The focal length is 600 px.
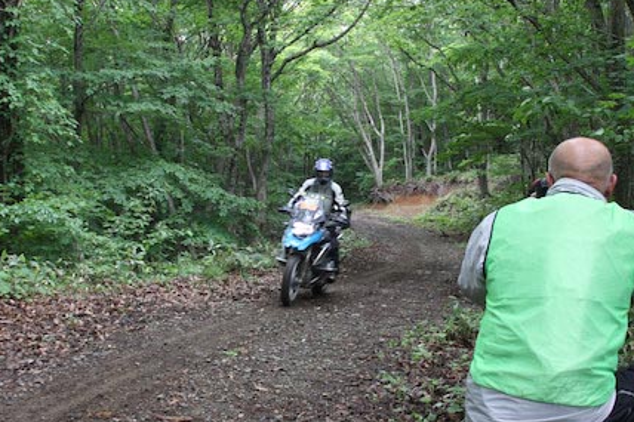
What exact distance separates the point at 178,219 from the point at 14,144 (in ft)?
11.5

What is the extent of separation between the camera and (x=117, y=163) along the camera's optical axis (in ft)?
44.4

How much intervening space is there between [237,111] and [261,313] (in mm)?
7766

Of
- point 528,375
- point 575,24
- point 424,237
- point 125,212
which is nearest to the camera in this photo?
point 528,375

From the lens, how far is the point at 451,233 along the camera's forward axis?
64.7 ft

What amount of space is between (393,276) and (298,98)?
2479cm

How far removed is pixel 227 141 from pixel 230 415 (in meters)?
11.9

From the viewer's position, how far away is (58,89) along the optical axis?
41.8 ft

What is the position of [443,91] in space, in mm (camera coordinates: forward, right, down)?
(34867, 7521, -7092)

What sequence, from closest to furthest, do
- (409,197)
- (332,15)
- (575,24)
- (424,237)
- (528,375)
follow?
1. (528,375)
2. (575,24)
3. (332,15)
4. (424,237)
5. (409,197)

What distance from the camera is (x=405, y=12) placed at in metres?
13.3

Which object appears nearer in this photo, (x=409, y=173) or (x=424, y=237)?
(x=424, y=237)

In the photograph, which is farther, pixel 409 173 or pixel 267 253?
pixel 409 173

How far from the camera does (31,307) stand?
7422 mm

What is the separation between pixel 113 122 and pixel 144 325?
438 inches

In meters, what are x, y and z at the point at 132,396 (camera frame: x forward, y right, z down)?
(4.98, -1.50, 1.52)

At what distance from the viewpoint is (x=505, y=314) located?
2.23m

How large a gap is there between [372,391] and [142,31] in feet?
39.5

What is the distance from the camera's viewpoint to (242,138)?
49.9ft

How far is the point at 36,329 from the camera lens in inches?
264

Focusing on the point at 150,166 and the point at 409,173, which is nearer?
the point at 150,166

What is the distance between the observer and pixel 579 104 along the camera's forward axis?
8020mm

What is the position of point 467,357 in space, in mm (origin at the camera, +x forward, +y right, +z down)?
(5353, 1379, 1343)
